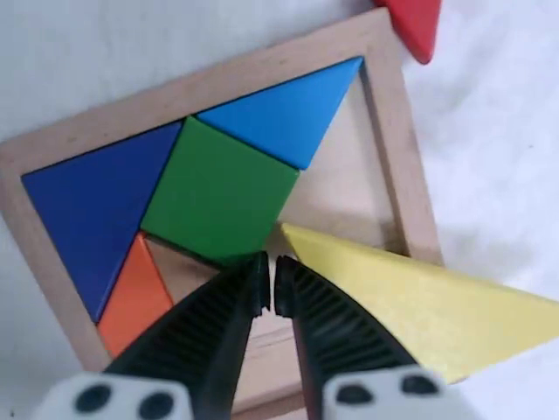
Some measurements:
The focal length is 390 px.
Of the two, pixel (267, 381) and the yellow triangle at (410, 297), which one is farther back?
I'd go with pixel (267, 381).
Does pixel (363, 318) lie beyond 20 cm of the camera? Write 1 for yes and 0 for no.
0
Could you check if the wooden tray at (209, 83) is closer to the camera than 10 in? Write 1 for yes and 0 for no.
1
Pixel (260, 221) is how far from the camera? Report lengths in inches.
4.6 in from the camera.
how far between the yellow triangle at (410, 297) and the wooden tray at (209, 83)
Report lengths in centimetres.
8.6 cm or so.
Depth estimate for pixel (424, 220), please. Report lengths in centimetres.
The depth is 12.4 cm.
